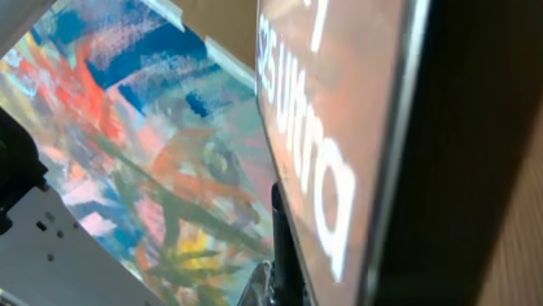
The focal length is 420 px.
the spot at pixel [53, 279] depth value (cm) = 31.0
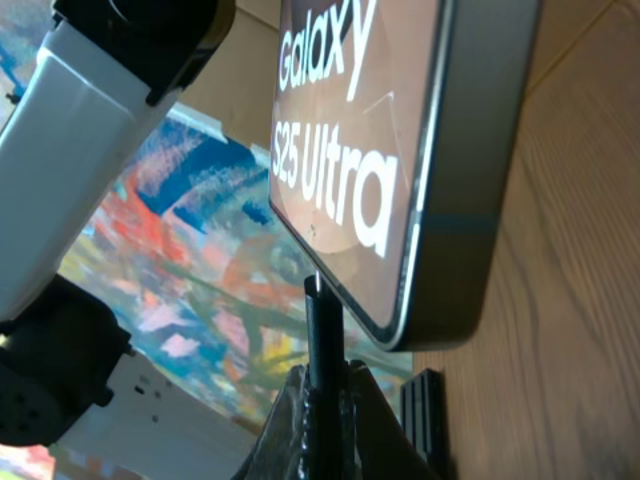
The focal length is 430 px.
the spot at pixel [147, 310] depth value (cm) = 123.9
